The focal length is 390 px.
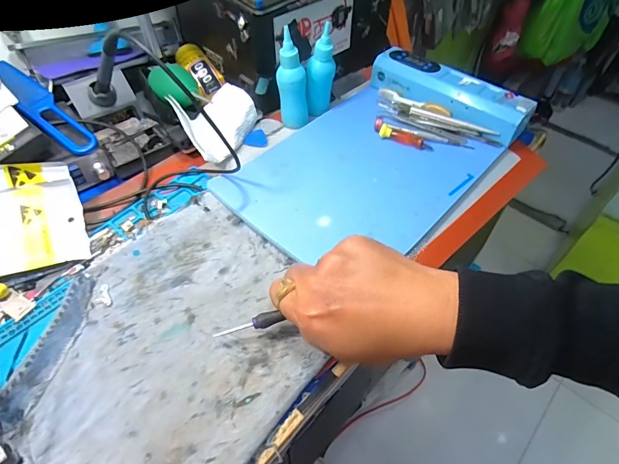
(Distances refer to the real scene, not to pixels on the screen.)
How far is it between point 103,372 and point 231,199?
0.194m

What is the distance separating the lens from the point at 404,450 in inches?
39.44

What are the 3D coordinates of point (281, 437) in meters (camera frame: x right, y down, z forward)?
(-0.021, 0.151, 0.288)

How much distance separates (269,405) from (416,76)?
439mm

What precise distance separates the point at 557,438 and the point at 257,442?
1430 millimetres

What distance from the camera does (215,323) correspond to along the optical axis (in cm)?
33.5

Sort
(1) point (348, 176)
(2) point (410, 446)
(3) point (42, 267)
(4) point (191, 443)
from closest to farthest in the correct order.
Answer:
1. (4) point (191, 443)
2. (3) point (42, 267)
3. (1) point (348, 176)
4. (2) point (410, 446)

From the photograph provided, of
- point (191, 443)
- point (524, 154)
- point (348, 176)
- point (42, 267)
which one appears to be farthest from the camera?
point (524, 154)

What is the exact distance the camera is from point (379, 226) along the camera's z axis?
1.295ft

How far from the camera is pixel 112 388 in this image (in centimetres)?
30.0

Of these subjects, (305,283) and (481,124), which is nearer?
(305,283)

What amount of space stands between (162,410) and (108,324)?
91 mm

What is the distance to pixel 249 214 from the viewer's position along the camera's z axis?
0.399 m

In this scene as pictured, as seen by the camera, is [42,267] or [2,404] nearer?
[2,404]

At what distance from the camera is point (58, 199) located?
1.234ft

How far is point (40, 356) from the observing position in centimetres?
31.1

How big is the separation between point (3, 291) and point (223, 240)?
0.191 meters

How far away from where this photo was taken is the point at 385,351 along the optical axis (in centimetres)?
26.7

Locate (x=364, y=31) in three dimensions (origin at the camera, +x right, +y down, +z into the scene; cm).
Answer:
(7.7, -28.4, 55.4)

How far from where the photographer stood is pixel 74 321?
1.092 feet

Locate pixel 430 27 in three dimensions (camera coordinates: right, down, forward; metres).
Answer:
(0.244, -0.413, 0.794)

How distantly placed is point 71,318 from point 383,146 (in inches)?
14.57

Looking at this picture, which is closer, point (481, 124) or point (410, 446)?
point (481, 124)
